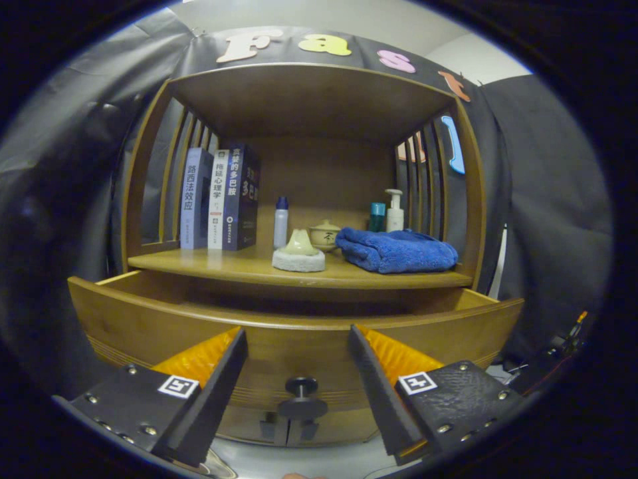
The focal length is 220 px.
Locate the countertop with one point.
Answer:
(242, 265)

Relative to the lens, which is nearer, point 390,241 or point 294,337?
point 294,337

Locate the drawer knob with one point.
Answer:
[301,386]

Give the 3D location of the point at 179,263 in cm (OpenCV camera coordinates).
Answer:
(-19.5, 3.7, 25.8)

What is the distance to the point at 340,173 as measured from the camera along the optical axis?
1.947ft

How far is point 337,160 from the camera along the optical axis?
1.934ft

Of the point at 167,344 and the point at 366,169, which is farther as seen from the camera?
the point at 366,169

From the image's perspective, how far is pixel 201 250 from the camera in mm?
387

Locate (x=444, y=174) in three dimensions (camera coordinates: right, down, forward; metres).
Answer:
(0.252, -0.148, 0.362)

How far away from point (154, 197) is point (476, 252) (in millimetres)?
782

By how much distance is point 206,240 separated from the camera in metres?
0.439

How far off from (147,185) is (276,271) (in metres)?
0.559

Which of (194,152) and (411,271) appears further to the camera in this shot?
(194,152)

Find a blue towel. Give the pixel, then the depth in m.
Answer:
(397,250), 0.287 m

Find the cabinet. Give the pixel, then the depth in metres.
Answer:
(308,99), 0.367 metres

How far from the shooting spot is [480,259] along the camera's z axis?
26.6 centimetres

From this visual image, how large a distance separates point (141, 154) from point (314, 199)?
449 mm

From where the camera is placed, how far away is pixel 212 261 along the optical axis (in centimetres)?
30.2

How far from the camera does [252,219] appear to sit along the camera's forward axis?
0.532m

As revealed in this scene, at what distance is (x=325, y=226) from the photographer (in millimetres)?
497

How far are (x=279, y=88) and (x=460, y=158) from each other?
742 millimetres
